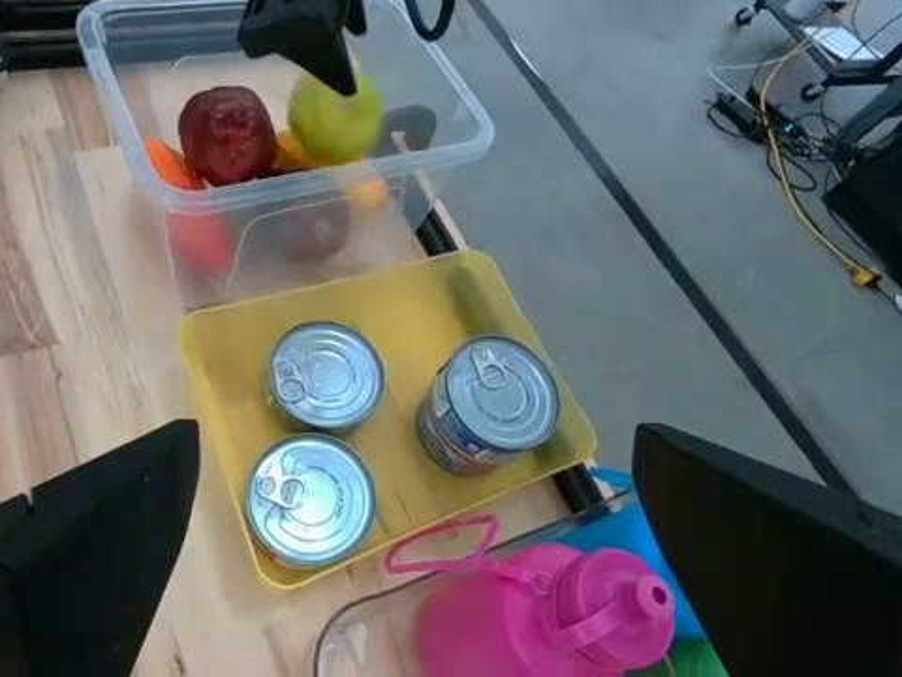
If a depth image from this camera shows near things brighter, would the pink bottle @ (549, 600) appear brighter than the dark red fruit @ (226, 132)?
yes
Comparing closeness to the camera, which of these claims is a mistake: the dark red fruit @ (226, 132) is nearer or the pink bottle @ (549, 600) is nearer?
the dark red fruit is nearer
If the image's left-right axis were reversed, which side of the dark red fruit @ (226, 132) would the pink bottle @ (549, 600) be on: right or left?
left
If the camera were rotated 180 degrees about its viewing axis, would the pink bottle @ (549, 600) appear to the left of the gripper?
yes
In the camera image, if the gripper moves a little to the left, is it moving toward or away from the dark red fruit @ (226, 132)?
toward
